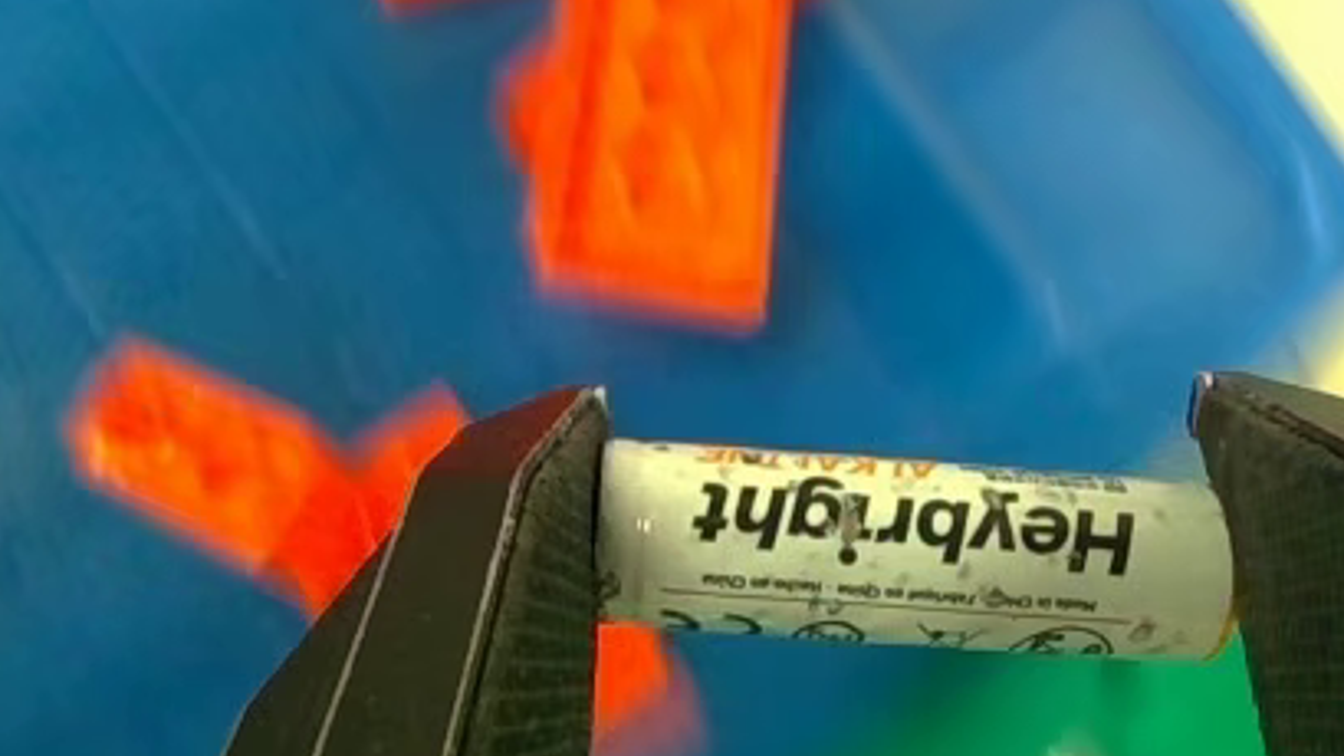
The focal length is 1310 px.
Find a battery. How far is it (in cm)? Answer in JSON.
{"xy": [908, 557], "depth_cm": 9.4}
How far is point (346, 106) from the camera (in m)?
0.189
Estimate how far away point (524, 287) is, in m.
0.185
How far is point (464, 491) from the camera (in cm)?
7.8
